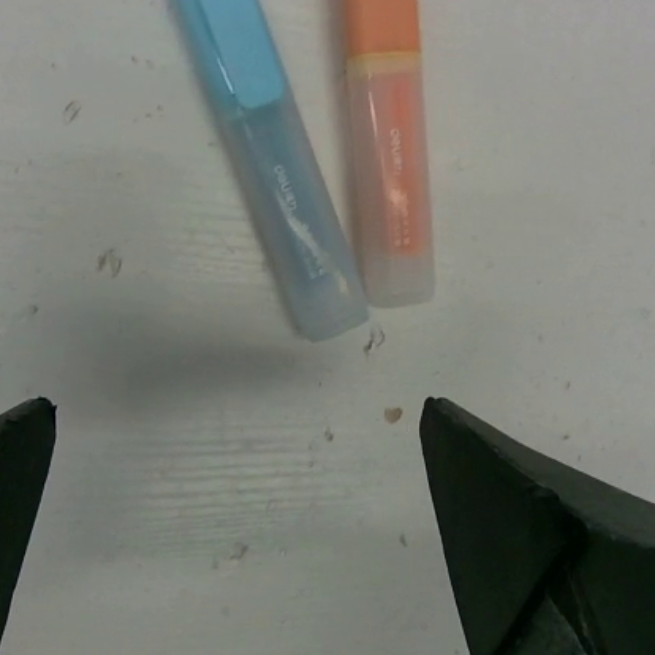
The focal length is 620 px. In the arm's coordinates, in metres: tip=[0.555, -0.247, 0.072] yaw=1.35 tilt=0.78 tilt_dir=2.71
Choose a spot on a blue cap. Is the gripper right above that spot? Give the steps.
Blue cap: at (227, 26)
Where the gripper would land: (220, 374)
Error right in the image ≈ 0.000 m
Error up in the image ≈ 0.102 m
Image right, in the arm's axes = (cos(yaw), sin(yaw)) = (cos(1.35), sin(1.35)) = (0.219, 0.976)
Image up, in the arm's axes = (-sin(yaw), cos(yaw)) = (-0.976, 0.219)
Move = error right * image right + error up * image up = 0.000 * (0.219, 0.976) + 0.102 * (-0.976, 0.219) = (-0.100, 0.022) m
New position = tip + move = (0.555, -0.247) + (-0.100, 0.022) = (0.455, -0.225) m
Length of the move = sqrt((-0.100)^2 + 0.022^2) = 0.102 m
Lined up (within 0.02 m)? 0.102 >= 0.02, so no
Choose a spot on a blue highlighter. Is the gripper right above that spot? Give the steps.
Blue highlighter: at (295, 230)
Where the gripper would land: (220, 374)
Error right in the image ≈ 0.022 m
Error up in the image ≈ 0.046 m
Image right, in the arm's axes = (cos(yaw), sin(yaw)) = (cos(1.35), sin(1.35)) = (0.219, 0.976)
Image up, in the arm's axes = (-sin(yaw), cos(yaw)) = (-0.976, 0.219)
Move = error right * image right + error up * image up = 0.022 * (0.219, 0.976) + 0.046 * (-0.976, 0.219) = (-0.040, 0.032) m
New position = tip + move = (0.555, -0.247) + (-0.040, 0.032) = (0.515, -0.215) m
Length of the move = sqrt((-0.040)^2 + 0.032^2) = 0.051 m
Lined up (within 0.02 m)? 0.051 >= 0.02, so no
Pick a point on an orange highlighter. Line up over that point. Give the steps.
Orange highlighter: at (393, 196)
Where the gripper would land: (220, 374)
Error right in the image ≈ 0.052 m
Error up in the image ≈ 0.057 m
Image right, in the arm's axes = (cos(yaw), sin(yaw)) = (cos(1.35), sin(1.35)) = (0.219, 0.976)
Image up, in the arm's axes = (-sin(yaw), cos(yaw)) = (-0.976, 0.219)
Move = error right * image right + error up * image up = 0.052 * (0.219, 0.976) + 0.057 * (-0.976, 0.219) = (-0.044, 0.063) m
New position = tip + move = (0.555, -0.247) + (-0.044, 0.063) = (0.511, -0.184) m
Length of the move = sqrt((-0.044)^2 + 0.063^2) = 0.077 m
Lined up already (within 0.02 m)? 0.077 >= 0.02, so no
